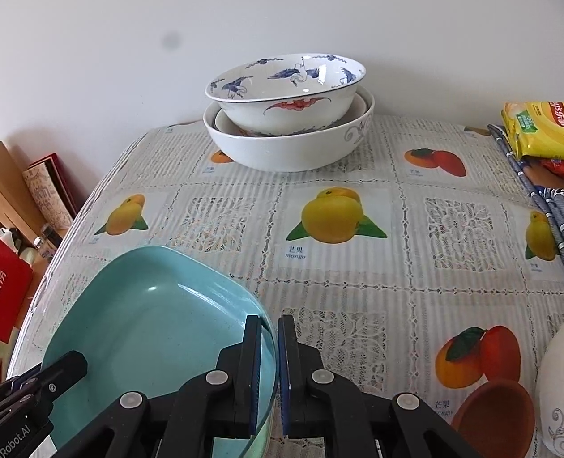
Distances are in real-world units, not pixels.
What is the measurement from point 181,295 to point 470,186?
315mm

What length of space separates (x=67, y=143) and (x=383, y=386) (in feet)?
2.42

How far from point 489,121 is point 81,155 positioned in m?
0.84

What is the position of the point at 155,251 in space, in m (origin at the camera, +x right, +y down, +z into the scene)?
(-0.079, 0.013, 0.160)

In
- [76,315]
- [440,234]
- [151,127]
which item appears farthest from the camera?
[151,127]

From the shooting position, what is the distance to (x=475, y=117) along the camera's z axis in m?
0.35

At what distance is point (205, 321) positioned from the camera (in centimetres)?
14.3

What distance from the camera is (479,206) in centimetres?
24.3

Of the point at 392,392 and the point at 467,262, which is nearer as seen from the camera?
the point at 392,392

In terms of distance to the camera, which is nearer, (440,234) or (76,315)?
(76,315)

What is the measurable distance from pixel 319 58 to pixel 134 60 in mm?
313

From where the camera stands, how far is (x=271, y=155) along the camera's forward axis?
0.842ft

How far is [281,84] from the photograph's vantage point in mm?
352

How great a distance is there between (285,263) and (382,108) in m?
0.32

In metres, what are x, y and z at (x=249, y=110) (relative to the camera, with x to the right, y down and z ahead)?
(-0.029, -0.113, 0.245)

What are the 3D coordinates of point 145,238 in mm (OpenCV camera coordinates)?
(-147, 8, 272)

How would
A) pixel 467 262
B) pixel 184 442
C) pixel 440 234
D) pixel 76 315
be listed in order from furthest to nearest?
pixel 440 234 > pixel 467 262 > pixel 76 315 > pixel 184 442

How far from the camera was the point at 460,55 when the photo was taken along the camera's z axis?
0.29m

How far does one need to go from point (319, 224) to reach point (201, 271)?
13.2 centimetres

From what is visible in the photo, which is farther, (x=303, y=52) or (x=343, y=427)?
(x=303, y=52)

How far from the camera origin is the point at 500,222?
22.7cm

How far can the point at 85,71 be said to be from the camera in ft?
1.21

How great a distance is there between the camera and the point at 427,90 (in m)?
0.35
